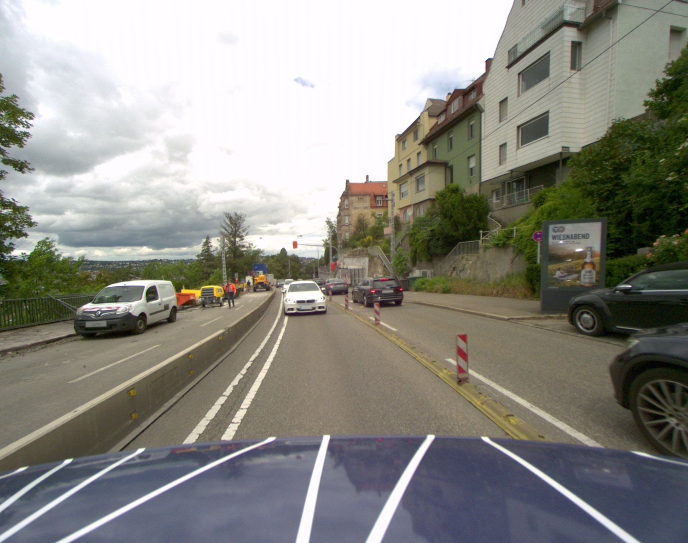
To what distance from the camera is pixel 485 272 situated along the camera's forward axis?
60.2ft

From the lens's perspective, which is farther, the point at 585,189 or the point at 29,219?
the point at 29,219

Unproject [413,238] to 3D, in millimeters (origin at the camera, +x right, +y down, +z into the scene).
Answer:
(6361, -3014, 29107)

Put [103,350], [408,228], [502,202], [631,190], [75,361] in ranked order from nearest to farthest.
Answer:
[75,361]
[103,350]
[631,190]
[502,202]
[408,228]

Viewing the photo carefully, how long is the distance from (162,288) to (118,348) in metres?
3.87

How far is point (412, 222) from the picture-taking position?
36081mm

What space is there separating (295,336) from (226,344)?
9.21ft

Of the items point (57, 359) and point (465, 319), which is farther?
point (465, 319)

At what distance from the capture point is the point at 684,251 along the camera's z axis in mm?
7867

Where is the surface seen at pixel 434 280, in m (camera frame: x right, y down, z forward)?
(6.09, 0.64, 21.43)

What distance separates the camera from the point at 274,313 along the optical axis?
49.1ft

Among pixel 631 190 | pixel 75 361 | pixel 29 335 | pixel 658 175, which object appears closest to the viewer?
pixel 75 361

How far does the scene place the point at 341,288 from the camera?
24954mm

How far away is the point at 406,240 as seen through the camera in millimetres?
31073

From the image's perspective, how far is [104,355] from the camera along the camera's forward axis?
7435 millimetres

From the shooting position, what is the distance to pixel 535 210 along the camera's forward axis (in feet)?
54.9

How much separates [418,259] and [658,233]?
58.0 feet

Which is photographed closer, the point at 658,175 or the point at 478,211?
the point at 658,175

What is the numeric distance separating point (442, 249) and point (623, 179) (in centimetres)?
1263

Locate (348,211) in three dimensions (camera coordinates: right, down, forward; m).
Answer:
(0.68, -12.66, 66.04)

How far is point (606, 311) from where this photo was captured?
6144mm

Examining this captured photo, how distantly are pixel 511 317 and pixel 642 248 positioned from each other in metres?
6.38

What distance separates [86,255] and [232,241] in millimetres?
43805
